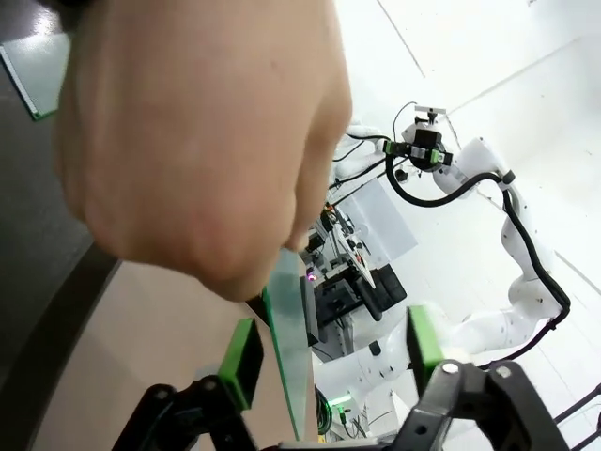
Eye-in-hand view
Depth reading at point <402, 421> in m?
1.06 m

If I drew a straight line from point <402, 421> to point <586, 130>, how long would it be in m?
5.21 m

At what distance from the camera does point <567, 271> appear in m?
2.74 m

